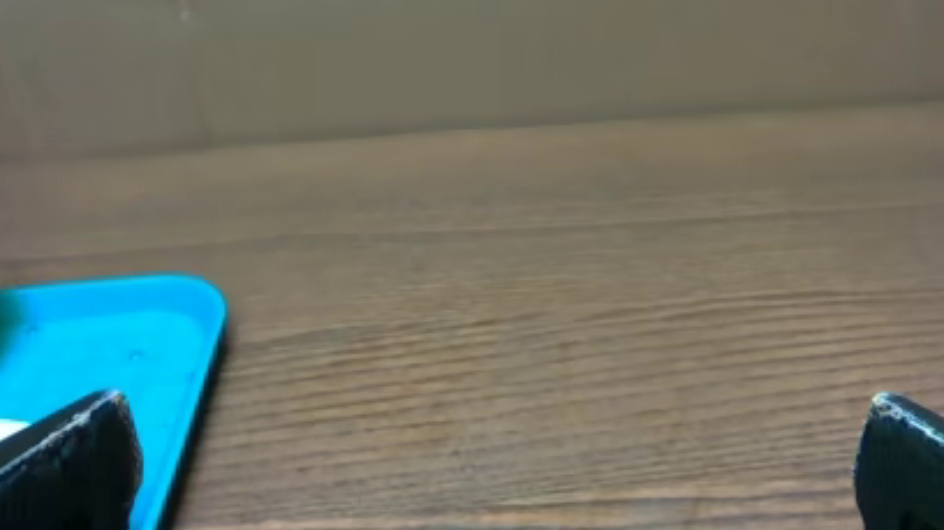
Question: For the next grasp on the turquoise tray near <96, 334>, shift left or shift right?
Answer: left

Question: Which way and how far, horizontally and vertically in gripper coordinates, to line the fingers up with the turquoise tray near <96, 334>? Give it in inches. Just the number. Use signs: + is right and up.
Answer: -8.5, -7.2

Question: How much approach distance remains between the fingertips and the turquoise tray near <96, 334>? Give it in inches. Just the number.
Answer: 10.0

